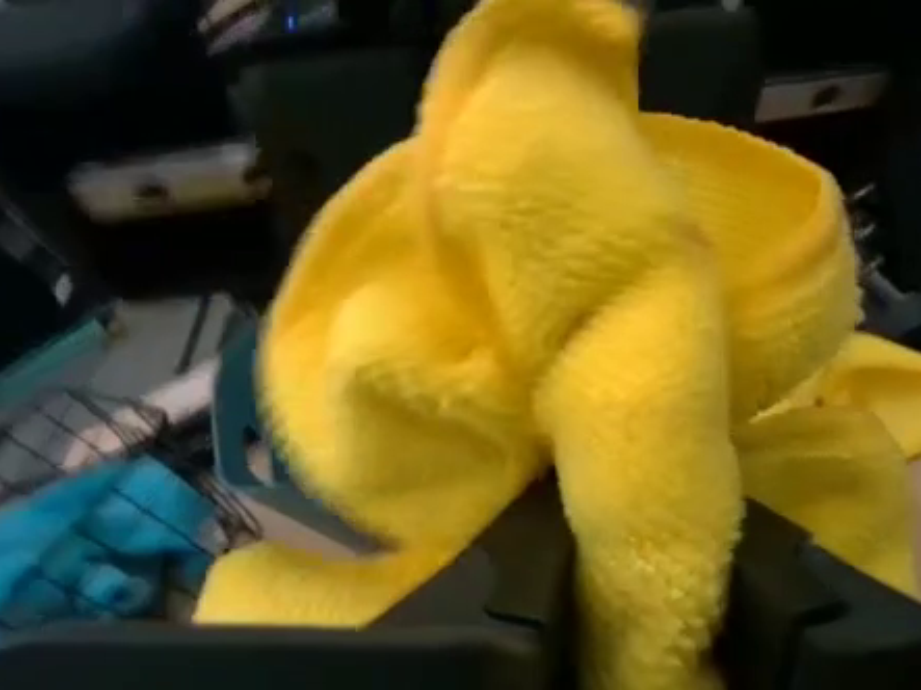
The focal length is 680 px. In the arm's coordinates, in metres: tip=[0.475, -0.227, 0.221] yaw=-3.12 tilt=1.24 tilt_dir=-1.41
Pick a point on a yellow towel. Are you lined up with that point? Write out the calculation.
Yellow towel: at (566, 302)
Spot straight below the gripper: (622, 498)
Gap right in the image: about 0.007 m, after correcting for the viewing angle (in raw pixels, the point is left of the landing spot)
Gap up in the image: about -0.001 m
Image right, in the arm's axes = (cos(yaw), sin(yaw)) = (cos(-3.12), sin(-3.12)) = (-1.000, -0.022)
Image up, in the arm's axes = (-sin(yaw), cos(yaw)) = (0.022, -1.000)
Move = gap right * image right + gap up * image up = 0.007 * (-1.000, -0.022) + (-0.001) * (0.022, -1.000) = (-0.007, 0.001) m
Target = tip + move = (0.475, -0.227) + (-0.007, 0.001) = (0.468, -0.226) m
Length of the move = sqrt((-0.007)^2 + 0.001^2) = 0.007 m
Lined up (within 0.02 m)? 0.007 < 0.02, so yes
